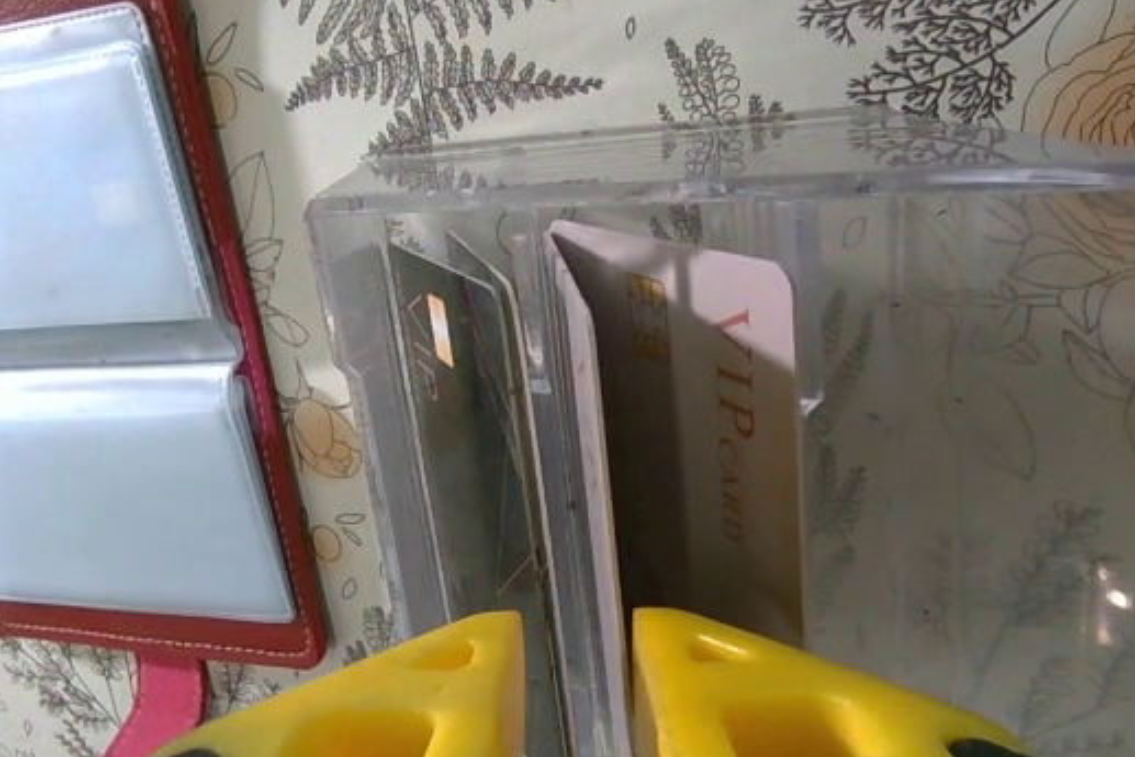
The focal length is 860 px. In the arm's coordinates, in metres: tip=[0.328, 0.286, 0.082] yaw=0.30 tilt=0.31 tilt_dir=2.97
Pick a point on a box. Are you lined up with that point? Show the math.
Box: at (1002, 459)
Where the gripper would land: (605, 584)
Offset right in the picture ≈ 0.055 m
Offset up in the picture ≈ -0.004 m
Picture right, in the arm's axes = (cos(yaw), sin(yaw)) = (cos(0.30), sin(0.30)) = (0.955, 0.296)
Picture up, in the arm's axes = (-sin(yaw), cos(yaw)) = (-0.296, 0.955)
Move = offset right * picture right + offset up * picture up = 0.055 * (0.955, 0.296) + (-0.004) * (-0.296, 0.955) = (0.054, 0.012) m
Target = tip + move = (0.328, 0.286) + (0.054, 0.012) = (0.382, 0.298) m
Distance to move = sqrt(0.054^2 + 0.012^2) = 0.055 m
Lined up (within 0.02 m)? 0.055 >= 0.02, so no
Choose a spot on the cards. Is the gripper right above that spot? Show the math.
Cards: at (705, 435)
Where the gripper would land: (605, 584)
Offset right in the picture ≈ 0.012 m
Offset up in the picture ≈ 0.020 m
Picture right, in the arm's axes = (cos(yaw), sin(yaw)) = (cos(0.30), sin(0.30)) = (0.955, 0.296)
Picture up, in the arm's axes = (-sin(yaw), cos(yaw)) = (-0.296, 0.955)
Move = offset right * picture right + offset up * picture up = 0.012 * (0.955, 0.296) + 0.020 * (-0.296, 0.955) = (0.006, 0.023) m
Target = tip + move = (0.328, 0.286) + (0.006, 0.023) = (0.334, 0.309) m
Distance to move = sqrt(0.006^2 + 0.023^2) = 0.024 m
Lined up (within 0.02 m)? 0.024 >= 0.02, so no
